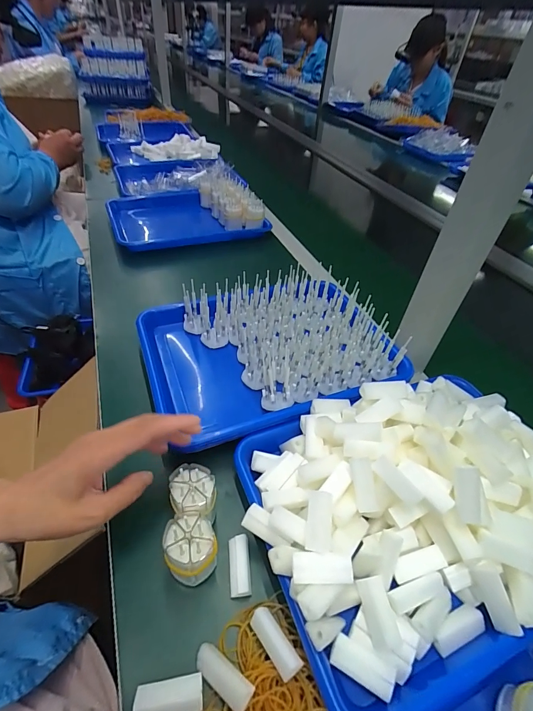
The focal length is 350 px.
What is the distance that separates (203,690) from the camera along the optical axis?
0.252 m

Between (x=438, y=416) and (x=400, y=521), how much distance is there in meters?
0.103

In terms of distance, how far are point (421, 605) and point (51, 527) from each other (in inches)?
11.48

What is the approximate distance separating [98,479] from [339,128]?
2.335 m

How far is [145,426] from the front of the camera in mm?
277

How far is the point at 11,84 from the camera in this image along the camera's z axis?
2008mm

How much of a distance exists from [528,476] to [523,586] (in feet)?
0.281

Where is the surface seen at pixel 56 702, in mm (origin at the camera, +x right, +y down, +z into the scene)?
(-166, 275, 275)

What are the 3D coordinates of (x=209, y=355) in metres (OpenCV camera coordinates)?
(-0.082, 0.000, 0.496)

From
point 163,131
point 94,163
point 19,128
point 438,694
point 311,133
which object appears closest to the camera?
point 438,694

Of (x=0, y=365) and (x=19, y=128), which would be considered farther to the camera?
(x=0, y=365)

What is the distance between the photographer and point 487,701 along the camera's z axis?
0.856 ft

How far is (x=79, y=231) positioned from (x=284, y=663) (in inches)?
43.37

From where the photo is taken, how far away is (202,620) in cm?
29.4

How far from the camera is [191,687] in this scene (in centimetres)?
24.8

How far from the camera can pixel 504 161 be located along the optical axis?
0.316 metres

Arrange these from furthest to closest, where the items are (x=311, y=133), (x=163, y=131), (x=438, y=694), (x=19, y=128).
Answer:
(x=311, y=133), (x=163, y=131), (x=19, y=128), (x=438, y=694)

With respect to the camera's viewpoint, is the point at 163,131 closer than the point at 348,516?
No

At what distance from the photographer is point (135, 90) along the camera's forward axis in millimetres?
1892

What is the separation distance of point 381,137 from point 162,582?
2.190 meters

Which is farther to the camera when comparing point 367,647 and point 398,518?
point 398,518

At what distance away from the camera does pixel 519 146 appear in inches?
11.93

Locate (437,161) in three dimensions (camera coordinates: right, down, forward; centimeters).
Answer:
(71.0, -80.5, 144.0)
